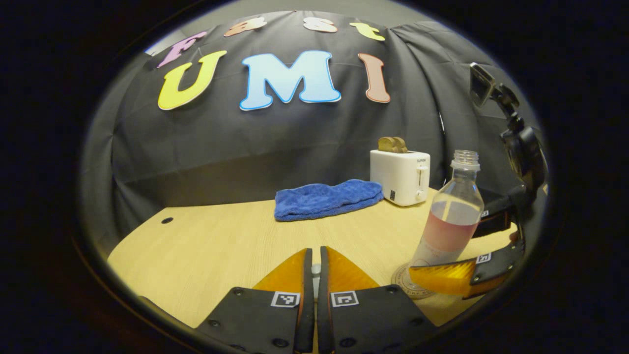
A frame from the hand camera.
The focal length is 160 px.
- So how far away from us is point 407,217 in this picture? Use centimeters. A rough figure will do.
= 39
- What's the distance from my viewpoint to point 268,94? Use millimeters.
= 503
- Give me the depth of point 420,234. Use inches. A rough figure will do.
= 12
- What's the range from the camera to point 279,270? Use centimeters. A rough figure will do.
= 10
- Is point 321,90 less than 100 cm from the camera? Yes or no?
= yes
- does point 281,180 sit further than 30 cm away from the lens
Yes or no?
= yes
